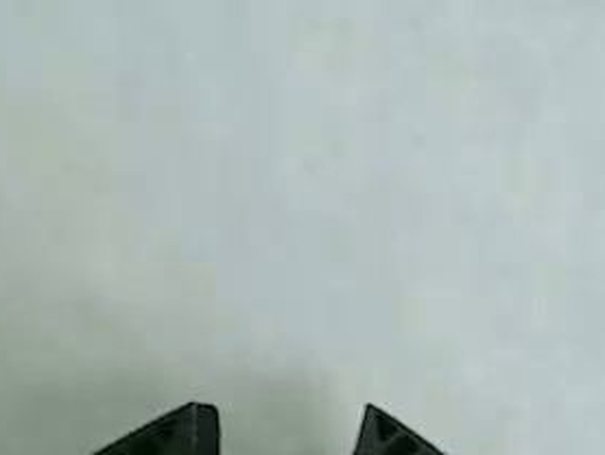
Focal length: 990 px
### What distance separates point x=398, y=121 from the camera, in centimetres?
15.7 centimetres.

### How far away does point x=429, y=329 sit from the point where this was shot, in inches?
6.1 inches.

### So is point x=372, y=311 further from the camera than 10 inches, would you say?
Nope.

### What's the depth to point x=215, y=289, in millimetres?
153 millimetres.

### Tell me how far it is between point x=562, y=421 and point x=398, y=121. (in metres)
0.053 metres.

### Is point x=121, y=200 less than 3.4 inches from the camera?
Nope.

